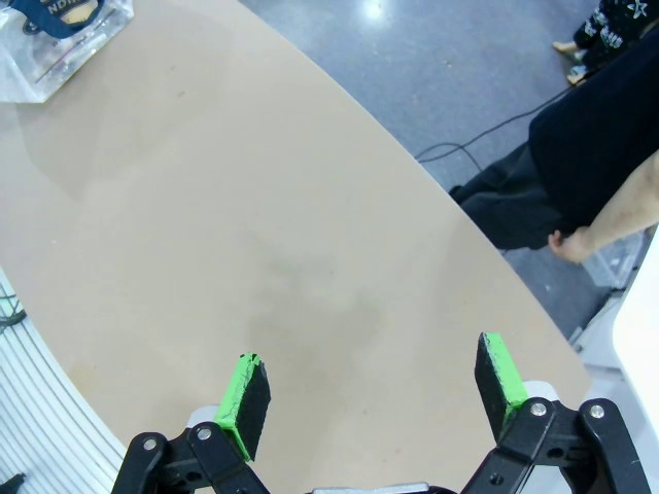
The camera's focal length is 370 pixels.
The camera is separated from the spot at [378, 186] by 52.0 cm.
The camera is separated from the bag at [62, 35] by 40.0 cm.
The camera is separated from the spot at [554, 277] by 165.2 cm.
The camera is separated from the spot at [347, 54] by 157.5 cm.
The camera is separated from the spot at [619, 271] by 153.9 cm.
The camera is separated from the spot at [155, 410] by 43.6 cm.
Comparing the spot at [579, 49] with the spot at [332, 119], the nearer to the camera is the spot at [332, 119].
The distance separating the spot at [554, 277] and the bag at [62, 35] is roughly 205.3 cm.
